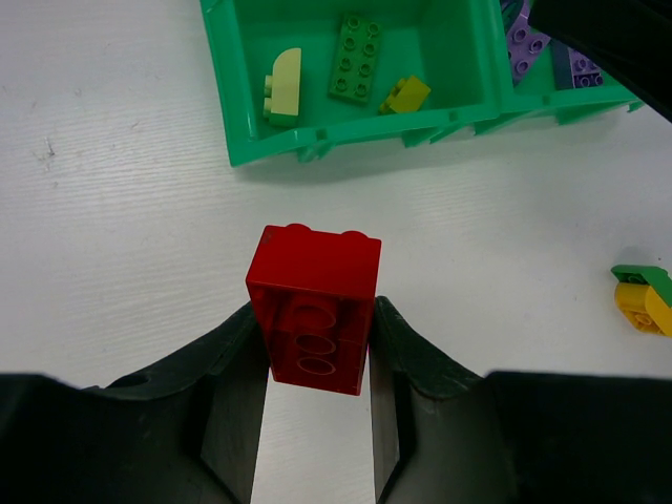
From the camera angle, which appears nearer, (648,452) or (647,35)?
(648,452)

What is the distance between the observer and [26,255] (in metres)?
0.286

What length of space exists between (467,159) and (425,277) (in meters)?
0.109

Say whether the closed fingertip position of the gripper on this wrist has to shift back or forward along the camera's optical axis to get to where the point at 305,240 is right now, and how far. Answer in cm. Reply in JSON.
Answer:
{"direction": "back", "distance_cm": 4.3}

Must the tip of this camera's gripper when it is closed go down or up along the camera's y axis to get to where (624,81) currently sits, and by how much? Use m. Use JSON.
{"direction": "up", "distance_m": 0.086}

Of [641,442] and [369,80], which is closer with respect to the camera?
[641,442]

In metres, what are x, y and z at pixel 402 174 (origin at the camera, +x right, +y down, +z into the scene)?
(0.059, -0.070, 0.342)

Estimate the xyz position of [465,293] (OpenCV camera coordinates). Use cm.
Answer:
(11.7, 3.1, 35.8)

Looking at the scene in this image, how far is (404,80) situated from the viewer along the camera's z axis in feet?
1.010

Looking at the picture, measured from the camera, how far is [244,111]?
272 millimetres

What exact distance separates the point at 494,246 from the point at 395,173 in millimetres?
110

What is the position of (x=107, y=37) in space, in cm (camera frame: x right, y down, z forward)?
(-16.2, -16.0, 29.3)

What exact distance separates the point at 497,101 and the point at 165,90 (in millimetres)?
236

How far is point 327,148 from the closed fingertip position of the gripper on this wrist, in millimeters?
142

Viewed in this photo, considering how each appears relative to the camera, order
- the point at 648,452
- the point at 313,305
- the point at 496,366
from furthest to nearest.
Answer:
the point at 496,366
the point at 313,305
the point at 648,452

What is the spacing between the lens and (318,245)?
106 millimetres

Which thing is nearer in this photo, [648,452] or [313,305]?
[648,452]

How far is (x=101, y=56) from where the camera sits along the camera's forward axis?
0.293 meters

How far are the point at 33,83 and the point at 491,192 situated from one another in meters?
0.364

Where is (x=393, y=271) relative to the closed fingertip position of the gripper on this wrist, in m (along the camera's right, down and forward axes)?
(0.057, -0.006, 0.194)

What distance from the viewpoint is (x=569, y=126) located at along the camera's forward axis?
0.374 m

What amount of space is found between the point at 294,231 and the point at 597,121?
0.395 metres

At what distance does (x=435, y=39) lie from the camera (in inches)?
12.40

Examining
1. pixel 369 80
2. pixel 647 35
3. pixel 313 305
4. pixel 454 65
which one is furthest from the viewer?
pixel 369 80

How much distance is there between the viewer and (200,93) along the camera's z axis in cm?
30.8

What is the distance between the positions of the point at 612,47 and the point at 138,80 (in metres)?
0.292

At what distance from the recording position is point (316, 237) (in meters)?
0.107
